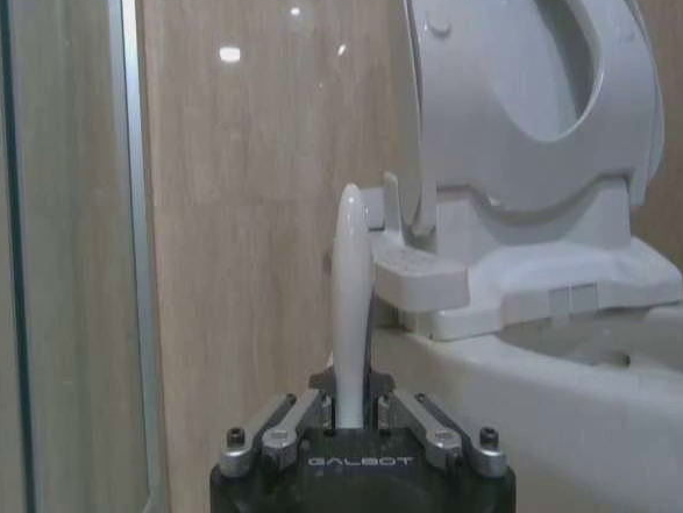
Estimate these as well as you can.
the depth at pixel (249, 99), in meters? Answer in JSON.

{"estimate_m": 0.802}

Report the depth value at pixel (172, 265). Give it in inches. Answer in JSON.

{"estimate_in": 29.0}

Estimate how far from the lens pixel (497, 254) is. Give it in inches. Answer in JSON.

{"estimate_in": 21.2}

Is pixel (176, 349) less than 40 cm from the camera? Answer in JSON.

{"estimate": false}

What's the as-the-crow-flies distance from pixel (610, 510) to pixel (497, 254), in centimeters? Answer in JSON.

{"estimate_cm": 30.9}

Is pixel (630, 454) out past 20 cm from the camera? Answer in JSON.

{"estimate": true}

